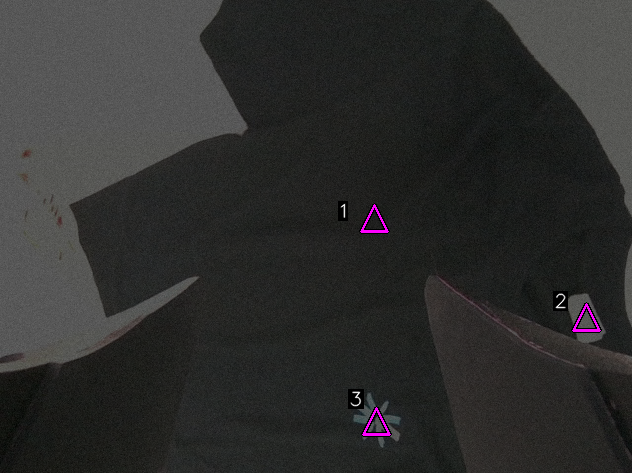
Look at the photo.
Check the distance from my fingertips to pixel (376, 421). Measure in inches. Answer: 12.0 inches
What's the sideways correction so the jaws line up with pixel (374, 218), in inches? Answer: right: 2.1 inches
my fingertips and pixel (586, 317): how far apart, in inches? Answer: 9.8 inches
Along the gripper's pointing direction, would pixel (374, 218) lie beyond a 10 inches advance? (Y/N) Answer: N
